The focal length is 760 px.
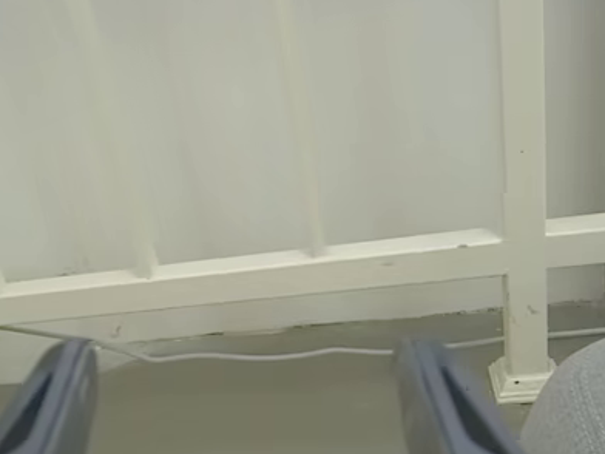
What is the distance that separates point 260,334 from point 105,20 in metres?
0.46

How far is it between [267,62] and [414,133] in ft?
0.68

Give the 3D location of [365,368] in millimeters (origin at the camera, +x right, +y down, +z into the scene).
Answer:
(77, 176, 930)

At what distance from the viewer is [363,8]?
3.122 feet

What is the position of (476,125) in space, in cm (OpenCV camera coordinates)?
(21.5, -12.4, 98.8)

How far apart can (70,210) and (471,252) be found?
1.929 ft

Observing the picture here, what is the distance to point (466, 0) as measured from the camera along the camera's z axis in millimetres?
940

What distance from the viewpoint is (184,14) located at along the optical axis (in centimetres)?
96.5

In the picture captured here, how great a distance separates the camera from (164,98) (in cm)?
100.6

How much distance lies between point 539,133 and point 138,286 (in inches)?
17.25

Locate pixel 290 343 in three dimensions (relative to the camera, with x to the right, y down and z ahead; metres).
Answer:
(-0.015, 0.157, 1.005)

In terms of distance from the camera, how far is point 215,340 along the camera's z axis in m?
1.04

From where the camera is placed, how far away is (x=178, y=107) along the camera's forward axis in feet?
3.31

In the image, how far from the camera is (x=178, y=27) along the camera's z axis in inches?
38.24

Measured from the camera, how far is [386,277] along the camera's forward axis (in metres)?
0.80

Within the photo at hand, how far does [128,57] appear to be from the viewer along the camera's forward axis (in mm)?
988

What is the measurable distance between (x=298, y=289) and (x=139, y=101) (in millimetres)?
375
